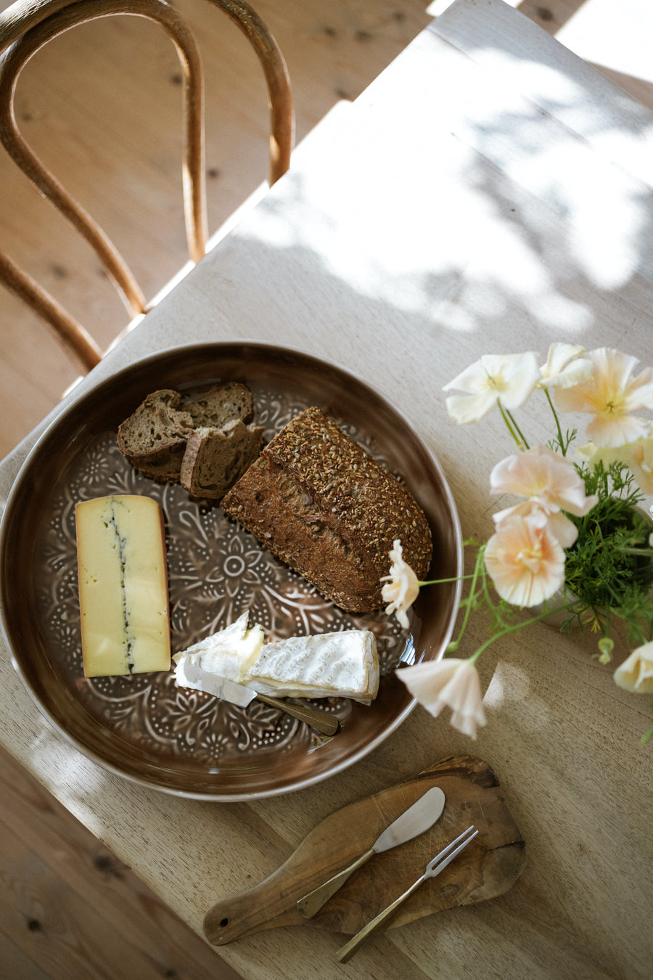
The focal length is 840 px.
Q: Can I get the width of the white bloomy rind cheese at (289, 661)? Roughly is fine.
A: roughly 0.05 m
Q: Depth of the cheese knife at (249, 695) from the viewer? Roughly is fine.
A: roughly 0.66 m
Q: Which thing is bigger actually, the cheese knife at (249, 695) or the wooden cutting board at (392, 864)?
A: the wooden cutting board
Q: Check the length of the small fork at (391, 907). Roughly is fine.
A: roughly 0.14 m
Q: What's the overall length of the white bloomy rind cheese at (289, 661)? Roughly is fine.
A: roughly 0.16 m
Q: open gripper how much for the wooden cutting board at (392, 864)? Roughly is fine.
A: roughly 0.10 m
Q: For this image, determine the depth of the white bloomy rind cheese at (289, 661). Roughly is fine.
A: roughly 0.66 m
